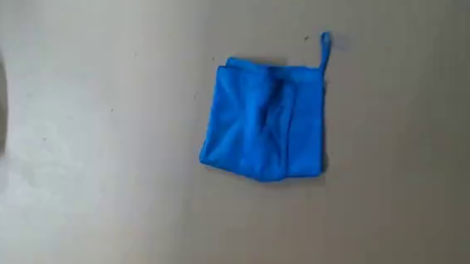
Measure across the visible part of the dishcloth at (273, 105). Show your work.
Actual span ≈ 15.0 cm
Endpoints: (211, 102), (324, 108)
Span in the image = sqrt((324 - 211)^2 + (108 - 102)^2) = 113 px
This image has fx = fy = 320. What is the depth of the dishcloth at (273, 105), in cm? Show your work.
Distance = focal length * actual span / span in the image = 320 * 15.0 / 113 = 42.5 cm
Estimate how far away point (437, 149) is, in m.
0.44
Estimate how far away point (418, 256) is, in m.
0.48
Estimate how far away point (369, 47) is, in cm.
41.3
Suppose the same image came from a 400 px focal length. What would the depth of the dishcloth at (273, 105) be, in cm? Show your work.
Distance = focal length * actual span / span in the image = 400 * 15.0 / 113 = 53.1 cm
